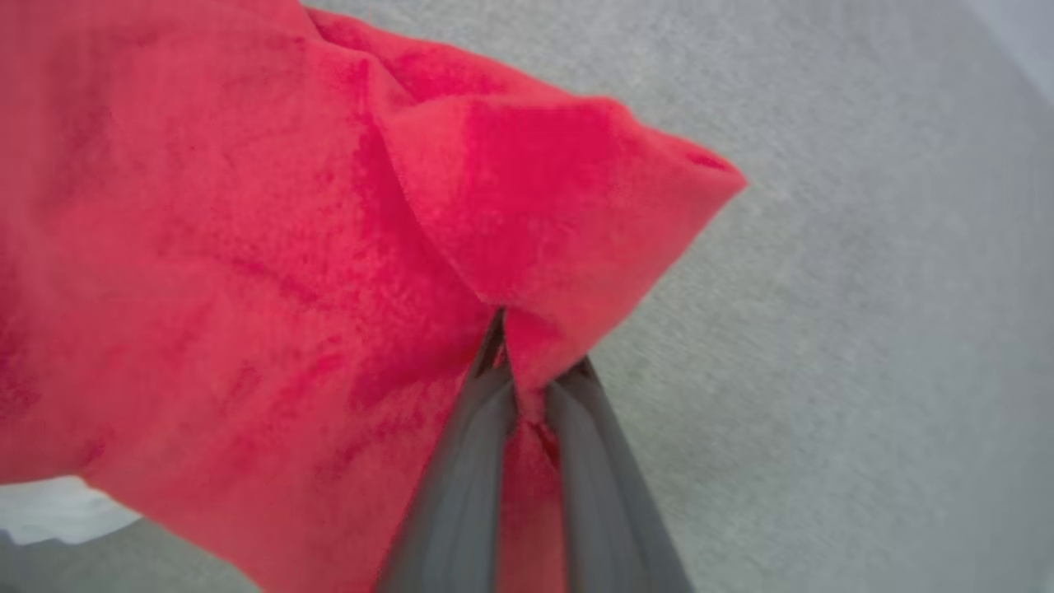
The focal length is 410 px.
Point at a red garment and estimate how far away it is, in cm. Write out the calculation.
Location: (298, 186)
Opposite edges: (218, 553), (392, 35)
Size in the image = sqrt((392 - 218)**2 + (553 - 35)**2) = 546 px
Actual size ~ 16.6 cm
Depth = focal length * actual size / size in the image = 410 * 16.6 / 546 = 12.5 cm
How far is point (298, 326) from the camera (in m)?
0.125
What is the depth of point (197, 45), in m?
0.118
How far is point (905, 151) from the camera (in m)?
0.186
